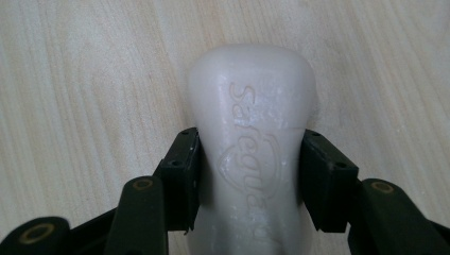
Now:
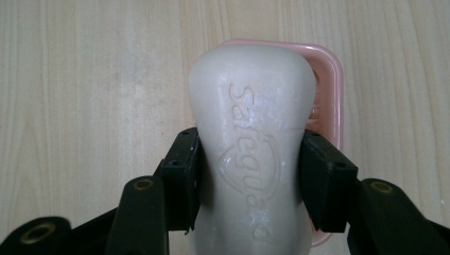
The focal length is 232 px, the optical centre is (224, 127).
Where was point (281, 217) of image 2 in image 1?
moved
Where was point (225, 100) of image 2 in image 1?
moved
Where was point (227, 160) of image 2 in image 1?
moved
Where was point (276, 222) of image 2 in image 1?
moved
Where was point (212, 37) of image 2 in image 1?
out of view
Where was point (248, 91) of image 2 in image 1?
moved
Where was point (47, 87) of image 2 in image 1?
out of view
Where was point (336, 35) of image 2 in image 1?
out of view
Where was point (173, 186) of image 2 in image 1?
on the gripper
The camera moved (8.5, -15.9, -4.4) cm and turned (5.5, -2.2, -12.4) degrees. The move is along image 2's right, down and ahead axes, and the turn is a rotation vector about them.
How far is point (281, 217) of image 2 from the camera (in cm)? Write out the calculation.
In image 1: it moved, so can't triangulate
Depth by eye: about 6.8 cm
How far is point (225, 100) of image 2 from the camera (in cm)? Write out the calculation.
In image 1: it moved, so can't triangulate
Depth by eye: about 6.9 cm
